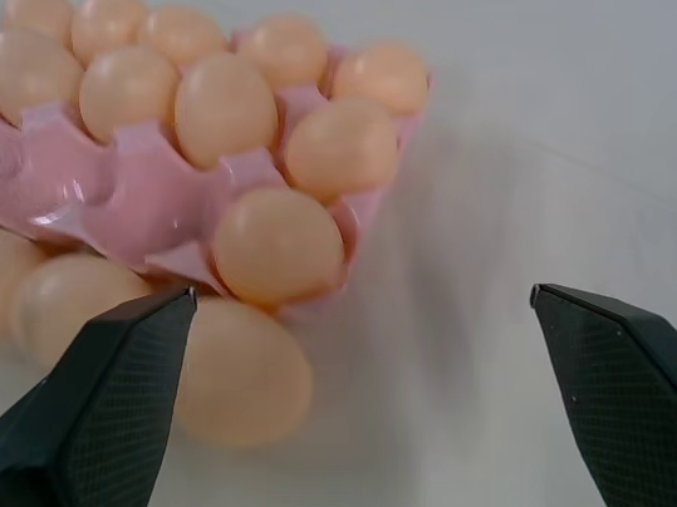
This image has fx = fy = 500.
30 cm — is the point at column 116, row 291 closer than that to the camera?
Yes.
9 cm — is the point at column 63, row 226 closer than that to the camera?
No.
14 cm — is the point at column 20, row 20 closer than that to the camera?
No.
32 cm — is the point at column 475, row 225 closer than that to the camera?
Yes.
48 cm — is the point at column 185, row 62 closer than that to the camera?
Yes.
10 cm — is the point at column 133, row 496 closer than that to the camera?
Yes.
